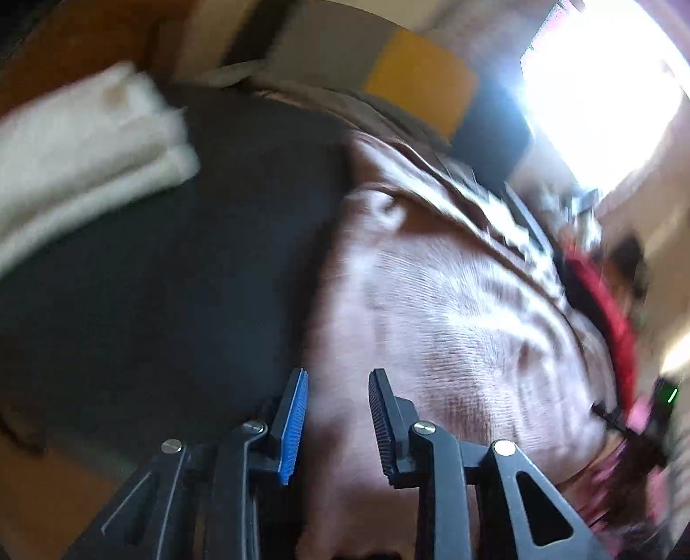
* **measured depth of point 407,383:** 14.9 centimeters
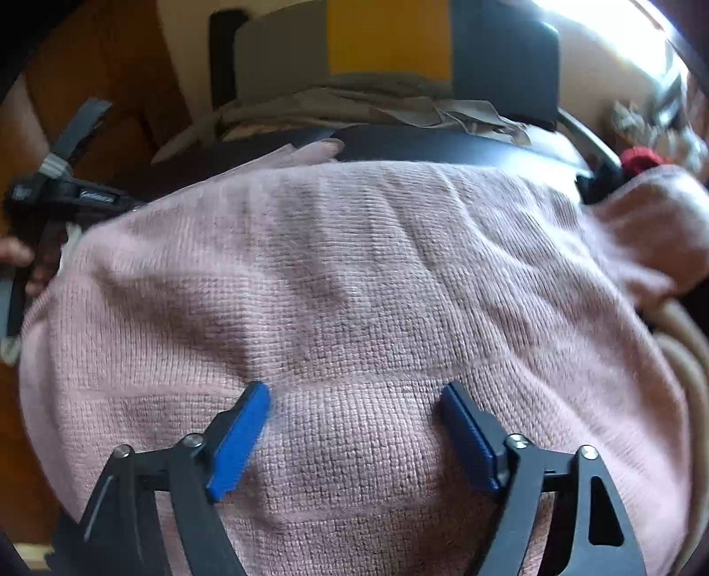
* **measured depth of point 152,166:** 40.7 centimeters
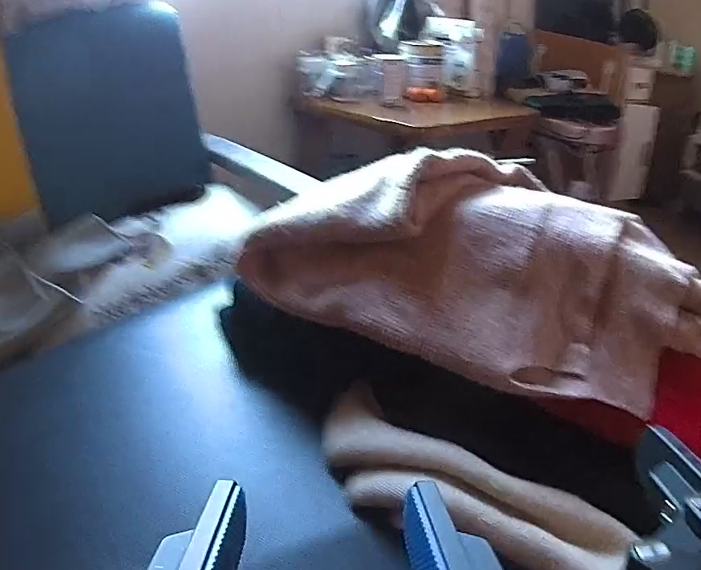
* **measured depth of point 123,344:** 44.1 centimeters
